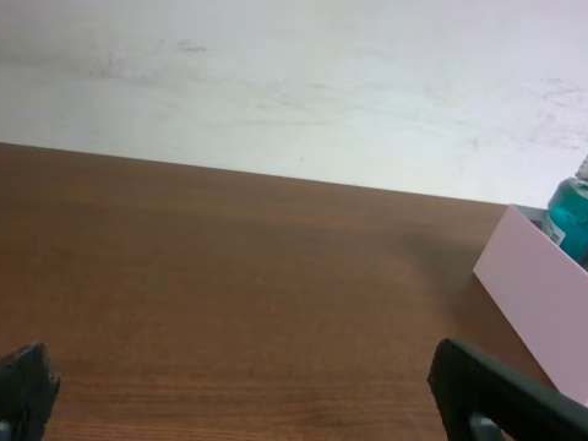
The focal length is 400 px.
How far in front of the tool tip does the teal bottle sit along the gripper's axis, ignoring sideways offset? Use metres. Round it. Leave out the unit.
0.26
Compute the lateral displacement of the teal bottle from the center of the fingertips. Use metres. Round it. Leave out the unit. Use signs: + is right.
0.31
